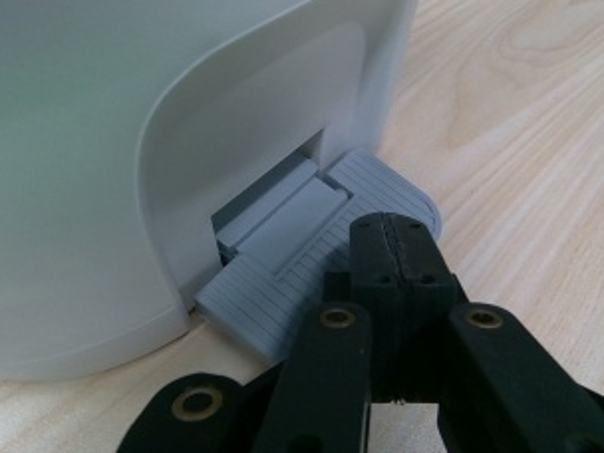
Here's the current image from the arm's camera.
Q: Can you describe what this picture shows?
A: A black gripper reaches over a grey ridged pedal that sticks out from the base of a smooth, pale container on a light wood-grain surface.
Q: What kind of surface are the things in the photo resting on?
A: They are on a light surface with a wood-grain look.
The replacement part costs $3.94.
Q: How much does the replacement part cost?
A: The replacement part costs $3.94.
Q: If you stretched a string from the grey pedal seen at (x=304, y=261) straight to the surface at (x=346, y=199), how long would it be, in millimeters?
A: 24 mm
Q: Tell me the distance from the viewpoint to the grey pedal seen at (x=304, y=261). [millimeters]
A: 113 mm
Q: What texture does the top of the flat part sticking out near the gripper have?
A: It has a pattern of straight parallel ridges or grooves.
